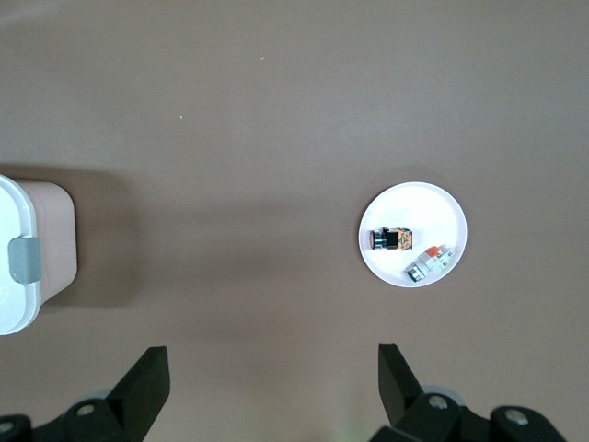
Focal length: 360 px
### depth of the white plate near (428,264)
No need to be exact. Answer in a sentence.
From the lens, the white plate near (428,264) is about 61 centimetres away.

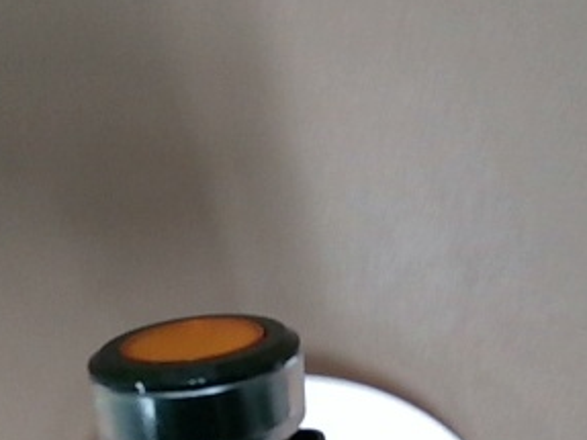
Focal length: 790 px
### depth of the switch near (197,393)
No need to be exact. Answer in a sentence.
From the lens, the switch near (197,393) is about 12 centimetres away.

